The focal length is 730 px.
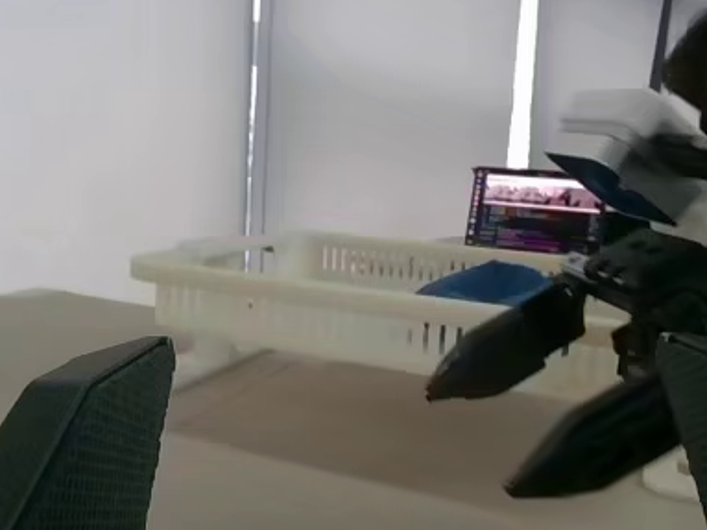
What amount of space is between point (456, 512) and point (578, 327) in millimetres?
115

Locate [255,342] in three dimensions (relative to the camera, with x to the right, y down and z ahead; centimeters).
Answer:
(-6.1, 4.9, 45.3)

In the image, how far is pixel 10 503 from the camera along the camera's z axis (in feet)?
0.201

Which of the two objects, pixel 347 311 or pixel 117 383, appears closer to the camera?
pixel 117 383

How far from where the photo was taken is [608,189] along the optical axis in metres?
0.251

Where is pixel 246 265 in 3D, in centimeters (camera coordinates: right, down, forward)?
(-9.2, 0.1, 63.2)

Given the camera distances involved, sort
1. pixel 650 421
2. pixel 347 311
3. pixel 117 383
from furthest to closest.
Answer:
pixel 347 311, pixel 650 421, pixel 117 383

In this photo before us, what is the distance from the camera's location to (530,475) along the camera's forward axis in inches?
8.56

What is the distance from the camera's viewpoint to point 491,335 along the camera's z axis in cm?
29.9

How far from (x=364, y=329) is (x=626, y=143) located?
8.37 inches

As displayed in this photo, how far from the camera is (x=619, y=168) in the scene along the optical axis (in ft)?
0.768

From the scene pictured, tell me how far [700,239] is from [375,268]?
425 mm

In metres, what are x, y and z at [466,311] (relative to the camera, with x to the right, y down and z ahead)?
(0.058, 0.024, 0.378)

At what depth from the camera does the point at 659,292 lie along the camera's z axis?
0.246 m

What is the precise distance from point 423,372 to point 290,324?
0.278ft

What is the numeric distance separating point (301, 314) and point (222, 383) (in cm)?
14.4

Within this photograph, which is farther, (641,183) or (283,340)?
(283,340)

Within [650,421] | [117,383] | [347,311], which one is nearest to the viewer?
[117,383]

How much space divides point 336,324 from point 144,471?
333 millimetres

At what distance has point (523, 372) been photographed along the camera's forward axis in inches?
12.10

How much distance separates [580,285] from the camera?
0.969 feet

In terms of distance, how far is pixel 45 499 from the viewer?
0.063 metres

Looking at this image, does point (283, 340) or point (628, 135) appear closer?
point (628, 135)
